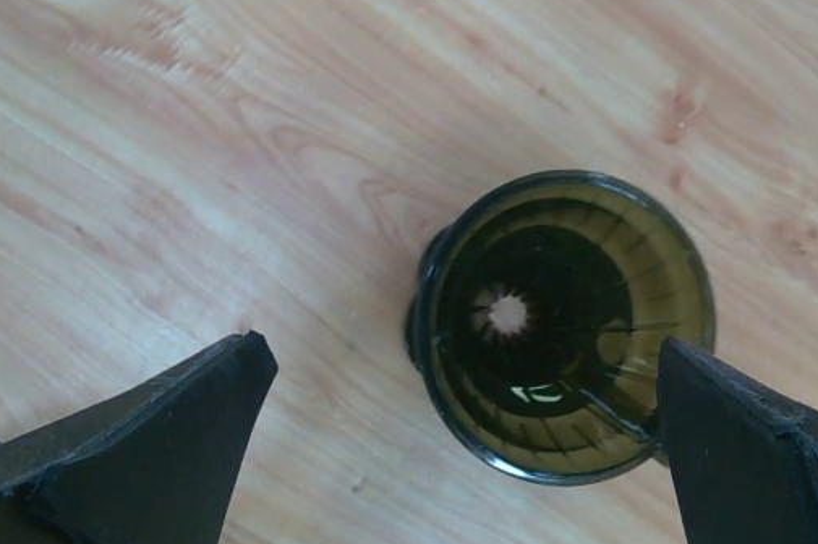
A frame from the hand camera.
Q: How much further along its pointing direction must the tool tip go to reach the level of the dark cup near (566, 280)? Use meters. Round it. Reply in plain English.
A: 0.10 m from the fingertips.
Q: Which way to the dark cup near (566, 280) from the tool tip, left or right? Reply in plain English.
A: right
